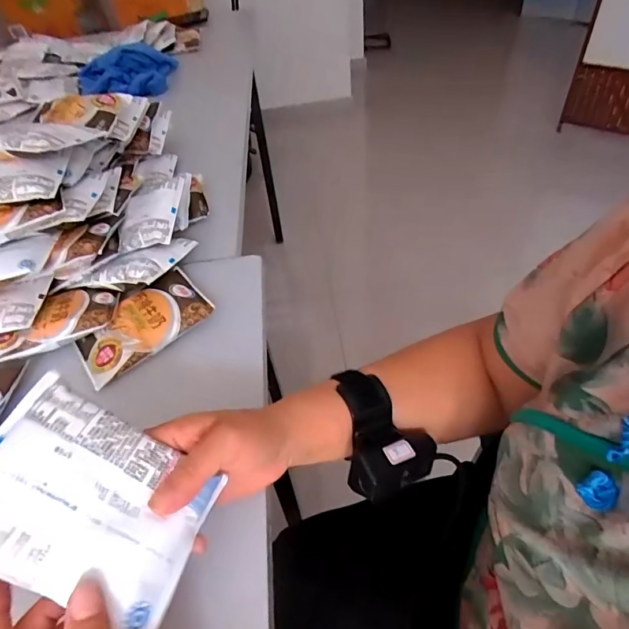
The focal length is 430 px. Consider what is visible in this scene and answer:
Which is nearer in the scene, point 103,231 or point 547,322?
point 547,322

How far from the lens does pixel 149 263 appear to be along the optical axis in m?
0.470

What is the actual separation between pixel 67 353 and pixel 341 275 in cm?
179.1

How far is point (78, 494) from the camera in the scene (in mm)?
238

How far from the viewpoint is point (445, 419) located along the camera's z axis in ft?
1.175

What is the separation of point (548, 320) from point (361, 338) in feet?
6.627

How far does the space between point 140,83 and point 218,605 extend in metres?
0.978

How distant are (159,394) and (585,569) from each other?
0.358 m

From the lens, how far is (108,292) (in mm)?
482

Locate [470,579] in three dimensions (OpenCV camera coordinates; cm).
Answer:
(15.4, 26.0, 42.7)

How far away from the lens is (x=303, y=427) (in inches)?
12.47

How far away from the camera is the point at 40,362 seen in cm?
42.4

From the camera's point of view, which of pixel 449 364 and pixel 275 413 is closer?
pixel 275 413

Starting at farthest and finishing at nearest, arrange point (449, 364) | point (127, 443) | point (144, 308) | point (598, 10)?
point (598, 10) → point (144, 308) → point (449, 364) → point (127, 443)

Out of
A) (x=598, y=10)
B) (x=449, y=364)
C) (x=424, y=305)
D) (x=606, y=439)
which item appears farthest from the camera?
(x=424, y=305)

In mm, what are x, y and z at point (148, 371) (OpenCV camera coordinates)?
(-161, 56, 422)

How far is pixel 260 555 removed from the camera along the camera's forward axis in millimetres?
312

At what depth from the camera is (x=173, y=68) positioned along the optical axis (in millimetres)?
1014

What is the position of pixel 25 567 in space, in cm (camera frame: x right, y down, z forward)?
(-14.4, 12.6, 21.6)

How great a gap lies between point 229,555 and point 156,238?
333 mm

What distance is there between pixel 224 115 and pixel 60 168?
3.060 feet

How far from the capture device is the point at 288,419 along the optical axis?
31.4 centimetres
